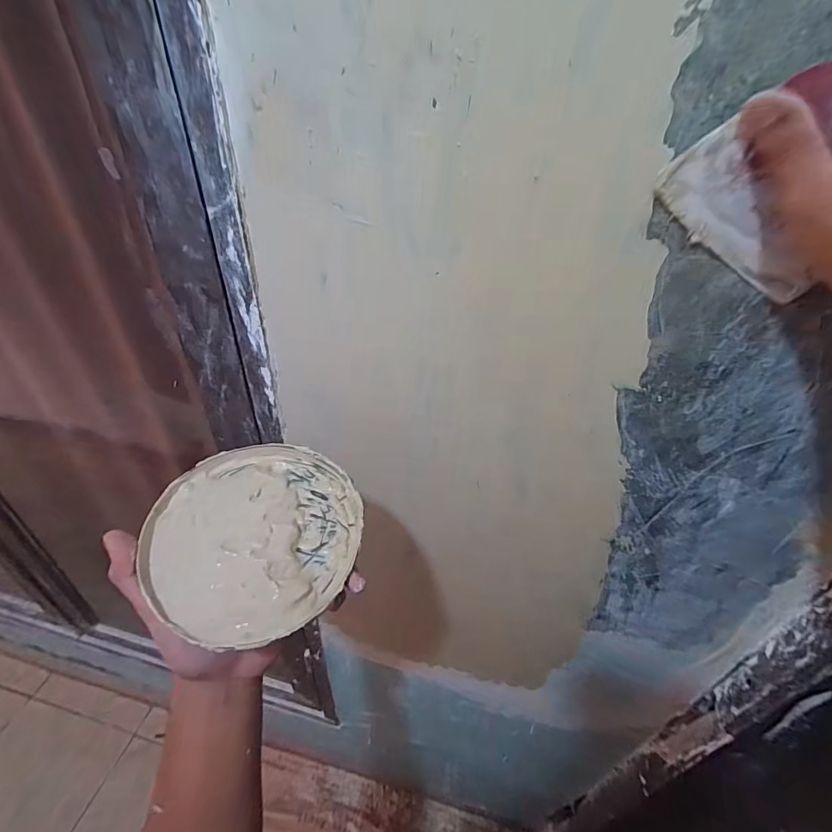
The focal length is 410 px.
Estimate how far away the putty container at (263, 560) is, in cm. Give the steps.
Edges: (136, 547), (360, 547)
Actual size ≈ 16.4 cm
Apparent size = 360 - 136 = 224 px
Depth = focal length * actual size / apparent size = 410 * 16.4 / 224 = 30.0 cm
